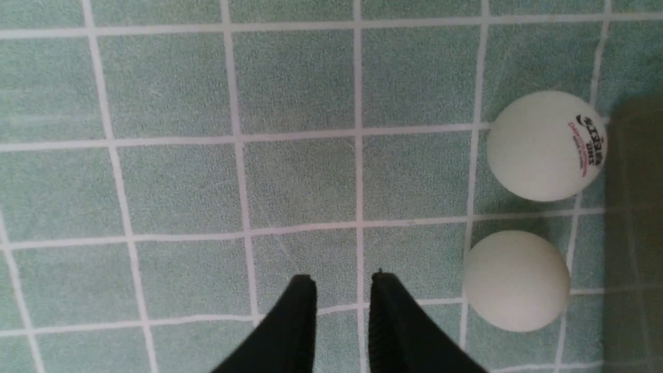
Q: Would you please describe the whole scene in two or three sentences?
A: Two white balls rest on a greenish surface marked with a grid of pale lines, and the upper ball has some dark and red printing on it. A brownish object is partly visible at the right edge. The dark tips of the gripper reach in from the bottom.
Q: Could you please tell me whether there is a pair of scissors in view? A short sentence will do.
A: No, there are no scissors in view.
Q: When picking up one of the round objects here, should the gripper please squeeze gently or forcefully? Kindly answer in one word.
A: Gently
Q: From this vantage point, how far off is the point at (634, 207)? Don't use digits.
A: eight inches
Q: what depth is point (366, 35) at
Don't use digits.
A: seven inches
